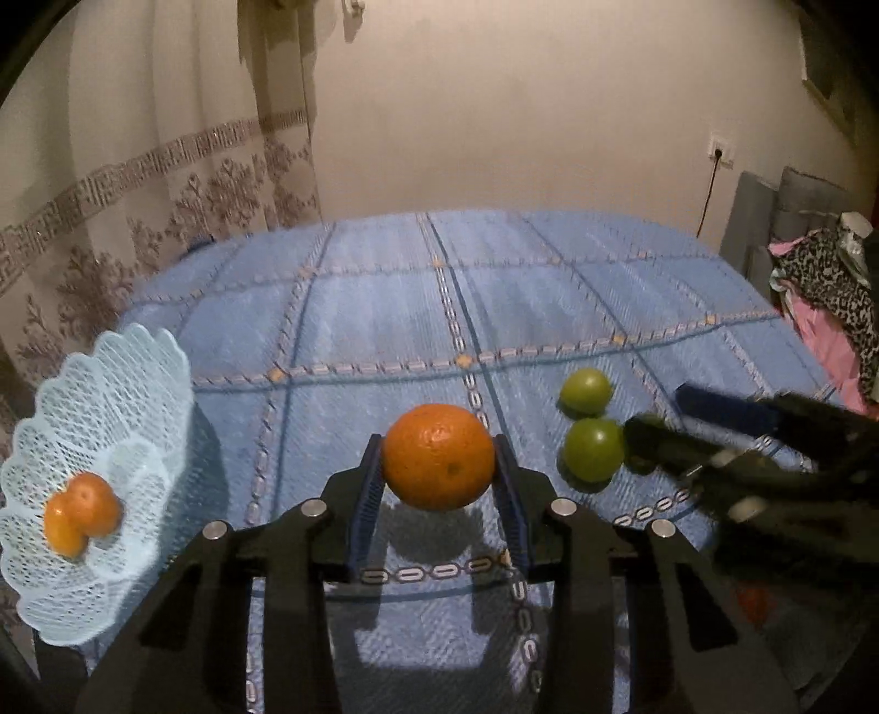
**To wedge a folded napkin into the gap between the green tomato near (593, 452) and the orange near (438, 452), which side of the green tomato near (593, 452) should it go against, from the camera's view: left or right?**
left

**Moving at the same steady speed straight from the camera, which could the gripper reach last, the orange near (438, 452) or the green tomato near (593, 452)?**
the green tomato

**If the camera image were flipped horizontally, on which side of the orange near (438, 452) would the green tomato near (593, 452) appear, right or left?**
left

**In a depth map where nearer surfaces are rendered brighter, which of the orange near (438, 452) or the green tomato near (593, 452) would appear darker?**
the green tomato

